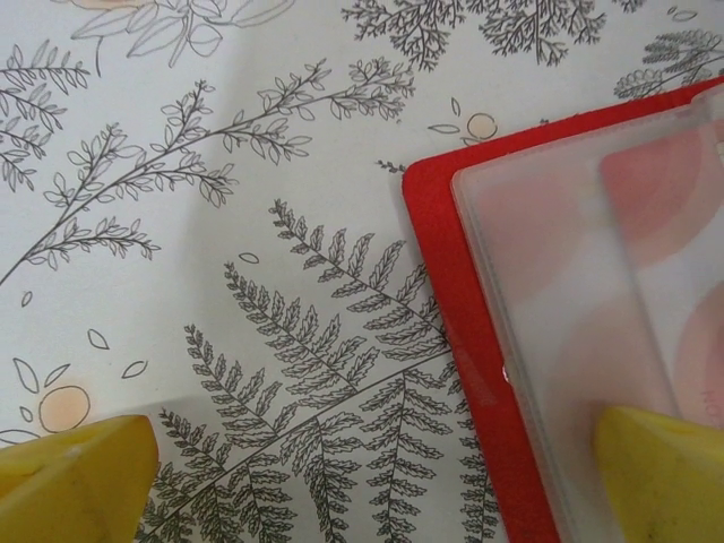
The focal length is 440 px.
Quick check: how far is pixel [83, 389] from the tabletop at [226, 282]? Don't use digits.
four centimetres
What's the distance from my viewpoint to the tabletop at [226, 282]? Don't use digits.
eleven centimetres
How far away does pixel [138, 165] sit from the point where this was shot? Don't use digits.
twelve centimetres
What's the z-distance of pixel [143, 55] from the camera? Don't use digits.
twelve centimetres
